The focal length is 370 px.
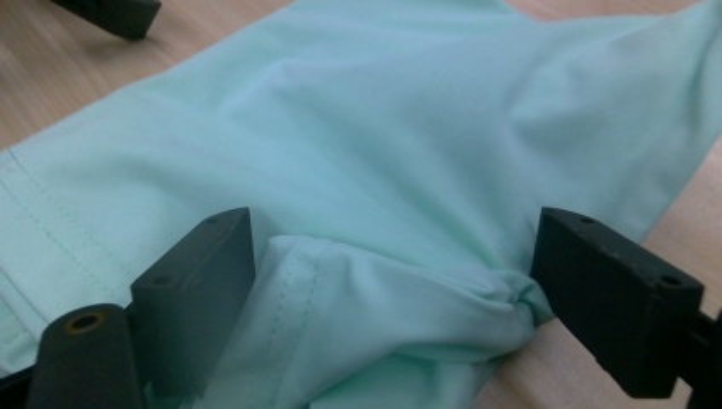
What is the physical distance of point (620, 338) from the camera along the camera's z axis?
66 mm

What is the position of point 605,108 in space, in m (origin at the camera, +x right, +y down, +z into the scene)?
(0.081, -0.031, 0.121)

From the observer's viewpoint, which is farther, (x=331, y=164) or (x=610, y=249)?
(x=331, y=164)

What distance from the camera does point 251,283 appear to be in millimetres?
89

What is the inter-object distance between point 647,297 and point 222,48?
6.15 inches

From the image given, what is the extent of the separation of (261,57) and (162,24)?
6.4cm

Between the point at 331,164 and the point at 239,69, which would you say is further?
the point at 239,69

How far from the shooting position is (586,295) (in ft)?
0.24

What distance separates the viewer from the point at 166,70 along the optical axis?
143mm

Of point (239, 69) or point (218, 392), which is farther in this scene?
point (239, 69)

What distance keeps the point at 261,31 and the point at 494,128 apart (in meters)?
0.10

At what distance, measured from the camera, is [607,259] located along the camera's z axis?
70 mm

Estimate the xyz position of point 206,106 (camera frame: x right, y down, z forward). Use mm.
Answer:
(-54, -34, 131)

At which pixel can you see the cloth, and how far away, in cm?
(383,135), 11.7 cm

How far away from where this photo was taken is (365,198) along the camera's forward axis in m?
0.11

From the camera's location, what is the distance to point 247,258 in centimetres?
8.8

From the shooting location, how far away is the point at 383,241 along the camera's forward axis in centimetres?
9.8

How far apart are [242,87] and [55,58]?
96 millimetres
